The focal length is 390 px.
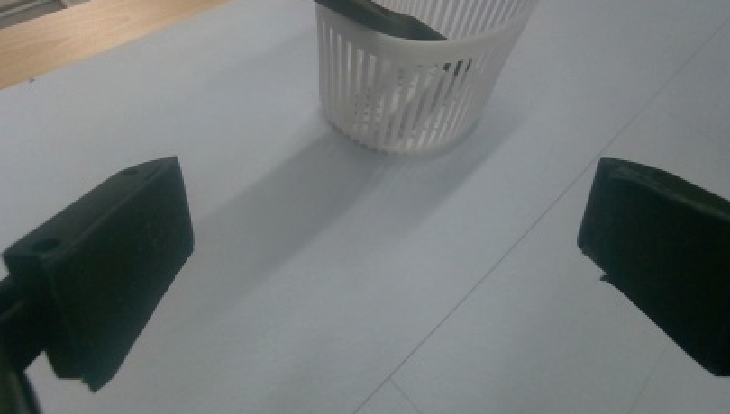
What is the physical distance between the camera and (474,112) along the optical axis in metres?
0.25

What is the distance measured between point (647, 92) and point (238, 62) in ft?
1.08

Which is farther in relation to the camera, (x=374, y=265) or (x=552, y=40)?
(x=552, y=40)

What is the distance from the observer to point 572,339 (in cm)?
20.9

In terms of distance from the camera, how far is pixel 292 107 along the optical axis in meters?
0.27

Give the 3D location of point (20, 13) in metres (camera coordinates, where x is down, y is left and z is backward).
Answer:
(-0.674, 1.196, -1.340)

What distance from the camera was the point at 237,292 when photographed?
0.20 m

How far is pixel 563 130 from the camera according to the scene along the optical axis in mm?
289

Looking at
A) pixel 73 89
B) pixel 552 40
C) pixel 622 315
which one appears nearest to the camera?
pixel 622 315

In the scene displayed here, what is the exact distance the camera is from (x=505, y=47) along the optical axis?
20.9cm

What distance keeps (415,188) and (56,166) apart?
0.22 metres

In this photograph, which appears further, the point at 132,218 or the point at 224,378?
the point at 224,378

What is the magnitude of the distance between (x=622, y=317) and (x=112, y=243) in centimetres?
24.8

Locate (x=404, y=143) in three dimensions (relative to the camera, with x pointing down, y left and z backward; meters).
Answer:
(-0.040, -0.025, -0.244)

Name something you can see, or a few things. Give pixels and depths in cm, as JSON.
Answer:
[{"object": "white slatted plastic basket", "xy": [410, 90], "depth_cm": 20.4}, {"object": "white table", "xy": [247, 287], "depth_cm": 20.5}, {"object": "black brush", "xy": [375, 13], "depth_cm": 17.1}]

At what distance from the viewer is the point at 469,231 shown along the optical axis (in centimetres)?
23.7

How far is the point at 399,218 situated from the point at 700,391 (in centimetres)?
17.9

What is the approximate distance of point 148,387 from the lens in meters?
0.18
